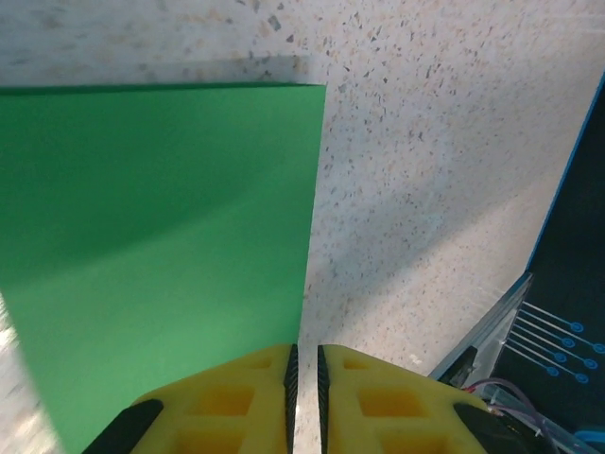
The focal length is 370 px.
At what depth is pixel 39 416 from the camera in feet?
0.358

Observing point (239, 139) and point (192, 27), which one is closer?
point (192, 27)

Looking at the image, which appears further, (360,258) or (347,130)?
(360,258)

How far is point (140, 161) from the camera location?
0.098 m

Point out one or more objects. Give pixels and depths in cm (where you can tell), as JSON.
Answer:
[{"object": "speckled worktop", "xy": [426, 188], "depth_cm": 22.8}, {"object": "sheet", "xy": [161, 236], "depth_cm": 11.1}, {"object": "blue rail", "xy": [561, 195]}]

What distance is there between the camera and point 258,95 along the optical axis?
0.116 metres

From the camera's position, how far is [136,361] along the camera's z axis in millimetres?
124

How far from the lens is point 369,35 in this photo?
142mm

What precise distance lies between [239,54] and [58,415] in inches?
4.89

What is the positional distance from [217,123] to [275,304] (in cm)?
8.6

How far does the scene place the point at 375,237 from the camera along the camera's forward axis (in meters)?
0.207

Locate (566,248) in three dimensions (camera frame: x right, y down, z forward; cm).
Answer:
(42.0, 3.5, 57.9)

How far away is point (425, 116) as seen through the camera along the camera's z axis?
0.194 metres

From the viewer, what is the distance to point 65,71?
0.082m

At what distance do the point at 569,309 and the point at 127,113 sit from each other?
2.393ft

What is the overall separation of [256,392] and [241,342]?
0.312 ft

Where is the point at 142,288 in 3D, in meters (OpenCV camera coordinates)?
(-0.050, 0.019, 0.114)

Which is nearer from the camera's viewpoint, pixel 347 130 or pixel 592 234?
pixel 347 130
